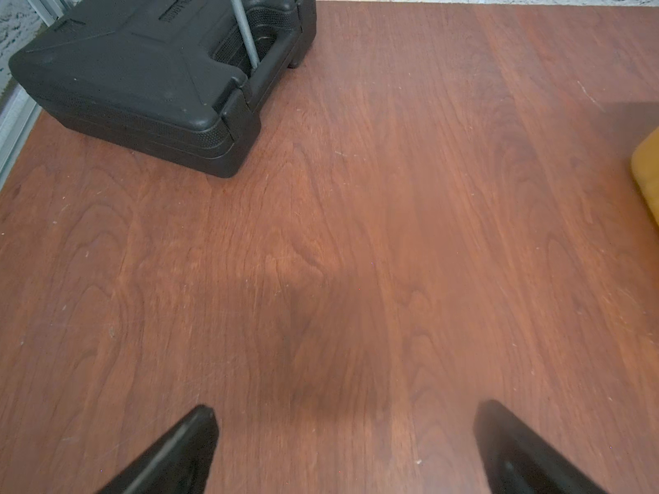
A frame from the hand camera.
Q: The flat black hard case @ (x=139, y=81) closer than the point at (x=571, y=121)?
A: yes
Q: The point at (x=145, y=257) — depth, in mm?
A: 248
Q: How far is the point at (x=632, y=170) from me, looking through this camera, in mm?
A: 262
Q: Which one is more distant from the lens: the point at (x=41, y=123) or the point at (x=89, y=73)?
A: point at (x=41, y=123)
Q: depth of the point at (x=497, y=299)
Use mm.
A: 218
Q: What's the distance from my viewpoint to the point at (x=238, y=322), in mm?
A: 221
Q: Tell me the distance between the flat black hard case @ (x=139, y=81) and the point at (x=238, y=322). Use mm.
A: 196
